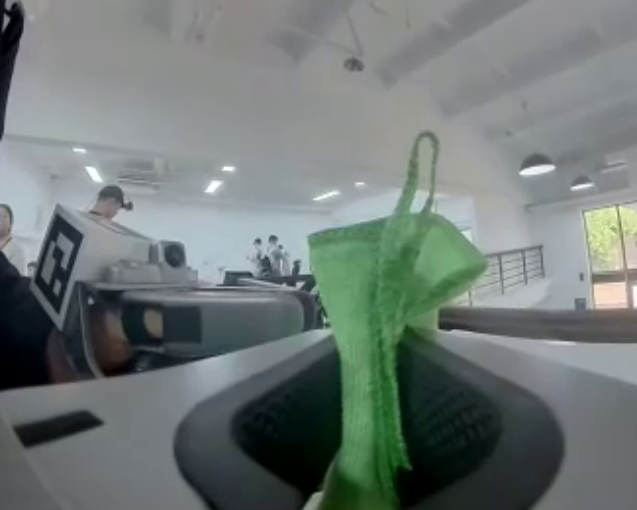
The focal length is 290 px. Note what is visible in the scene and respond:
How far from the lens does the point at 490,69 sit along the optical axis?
3.056 meters

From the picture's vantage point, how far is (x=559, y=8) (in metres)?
1.820

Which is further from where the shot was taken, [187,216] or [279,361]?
[187,216]

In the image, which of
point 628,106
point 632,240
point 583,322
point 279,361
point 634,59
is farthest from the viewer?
point 632,240

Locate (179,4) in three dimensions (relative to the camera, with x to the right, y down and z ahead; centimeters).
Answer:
(-142.5, -221.8, 209.2)

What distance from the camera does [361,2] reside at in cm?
229.1

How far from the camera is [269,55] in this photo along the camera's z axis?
3.007 m

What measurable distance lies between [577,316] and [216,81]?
3517 millimetres

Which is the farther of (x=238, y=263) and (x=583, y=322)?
(x=238, y=263)

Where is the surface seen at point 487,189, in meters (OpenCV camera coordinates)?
(2.965, -1.073, 4.609)

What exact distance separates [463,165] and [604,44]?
9.165 feet

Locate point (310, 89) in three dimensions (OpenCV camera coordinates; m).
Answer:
(-0.148, -1.996, 3.261)

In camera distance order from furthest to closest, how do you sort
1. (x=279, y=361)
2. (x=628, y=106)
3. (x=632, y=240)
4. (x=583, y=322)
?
(x=632, y=240), (x=628, y=106), (x=583, y=322), (x=279, y=361)

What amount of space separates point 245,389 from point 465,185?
5.081m

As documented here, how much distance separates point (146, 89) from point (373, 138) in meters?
2.760

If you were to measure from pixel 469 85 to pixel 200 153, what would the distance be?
3.739 metres

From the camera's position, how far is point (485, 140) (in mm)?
4507

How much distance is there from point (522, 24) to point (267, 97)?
10.296 feet

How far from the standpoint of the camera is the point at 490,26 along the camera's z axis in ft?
7.653

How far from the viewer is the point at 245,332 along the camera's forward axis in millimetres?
162

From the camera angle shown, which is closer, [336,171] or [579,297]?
[336,171]

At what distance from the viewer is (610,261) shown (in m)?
4.390

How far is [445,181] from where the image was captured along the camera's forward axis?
4.302m
